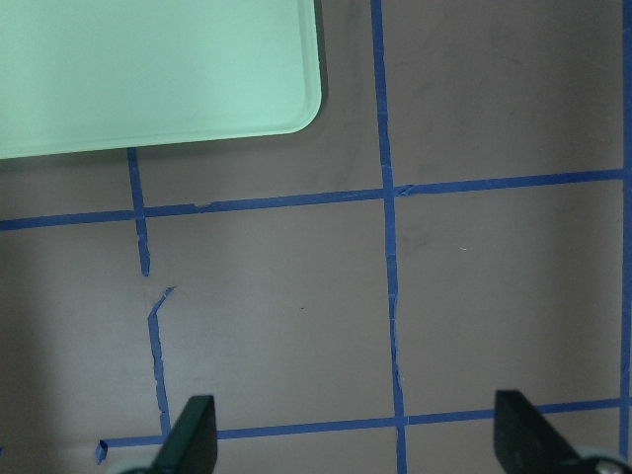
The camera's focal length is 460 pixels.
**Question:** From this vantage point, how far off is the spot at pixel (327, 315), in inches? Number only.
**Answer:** 18.3

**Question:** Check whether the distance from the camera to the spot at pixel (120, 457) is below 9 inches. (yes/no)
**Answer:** no

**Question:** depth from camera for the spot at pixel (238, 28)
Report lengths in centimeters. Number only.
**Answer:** 42.1

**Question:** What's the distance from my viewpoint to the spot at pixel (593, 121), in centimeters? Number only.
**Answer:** 44.0

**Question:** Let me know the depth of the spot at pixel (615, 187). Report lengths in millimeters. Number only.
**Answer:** 450

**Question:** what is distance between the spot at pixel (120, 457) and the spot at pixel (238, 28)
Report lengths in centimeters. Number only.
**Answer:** 45.1

